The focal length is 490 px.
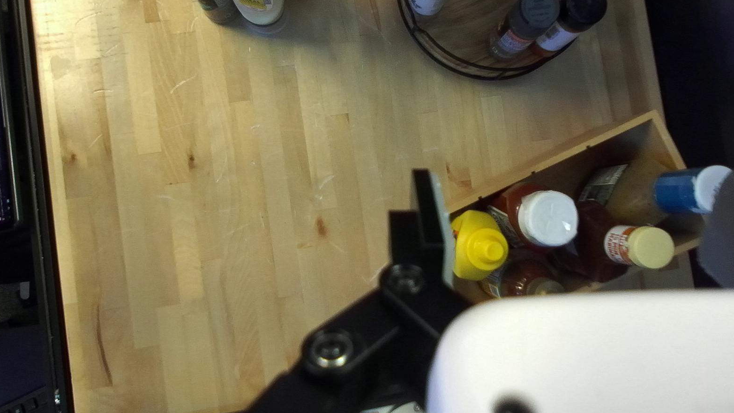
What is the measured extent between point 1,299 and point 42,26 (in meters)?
1.240

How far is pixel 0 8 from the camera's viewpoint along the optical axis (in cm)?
56.1

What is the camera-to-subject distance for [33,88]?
574 millimetres

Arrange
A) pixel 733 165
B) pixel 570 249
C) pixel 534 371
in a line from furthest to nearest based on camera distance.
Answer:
pixel 733 165, pixel 570 249, pixel 534 371

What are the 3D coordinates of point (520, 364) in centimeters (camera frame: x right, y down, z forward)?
(2.5, 2.5, 8.0)

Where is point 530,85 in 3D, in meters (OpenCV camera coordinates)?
(0.209, -0.155, 0.617)

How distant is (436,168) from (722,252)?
0.464 meters

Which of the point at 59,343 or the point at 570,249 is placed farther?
the point at 59,343

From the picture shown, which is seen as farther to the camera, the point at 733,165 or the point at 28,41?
the point at 733,165

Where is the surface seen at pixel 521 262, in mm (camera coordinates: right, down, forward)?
(160, 57, 507)

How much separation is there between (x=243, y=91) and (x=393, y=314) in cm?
53.1

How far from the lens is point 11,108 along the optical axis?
56.3 centimetres

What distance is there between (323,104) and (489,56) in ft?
0.695

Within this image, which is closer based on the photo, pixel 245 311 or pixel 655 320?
pixel 655 320

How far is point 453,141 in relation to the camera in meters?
0.610

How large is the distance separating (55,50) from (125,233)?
0.232 m

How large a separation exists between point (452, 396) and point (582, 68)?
2.100 ft

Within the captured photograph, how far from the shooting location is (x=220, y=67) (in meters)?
0.591

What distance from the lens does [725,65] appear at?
0.714m

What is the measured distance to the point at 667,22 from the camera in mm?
809

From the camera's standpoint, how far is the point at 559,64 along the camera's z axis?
62.0 centimetres

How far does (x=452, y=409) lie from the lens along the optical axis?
0.077 m

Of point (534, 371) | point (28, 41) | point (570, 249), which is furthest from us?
point (28, 41)
